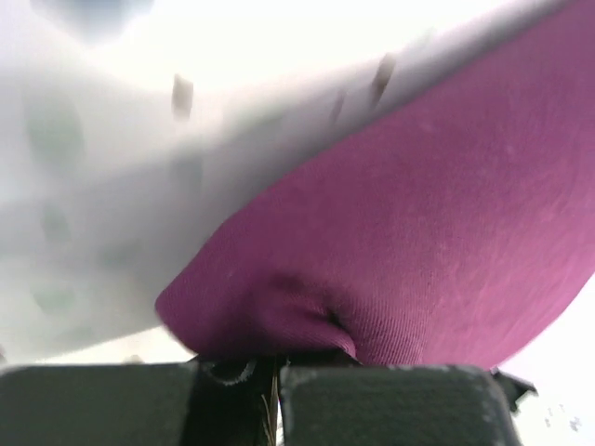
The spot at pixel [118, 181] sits seventy-seven millimetres from the camera.
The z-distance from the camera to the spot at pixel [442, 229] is ninety-nine millimetres.
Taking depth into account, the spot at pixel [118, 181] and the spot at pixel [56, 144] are fourteen millimetres apart.
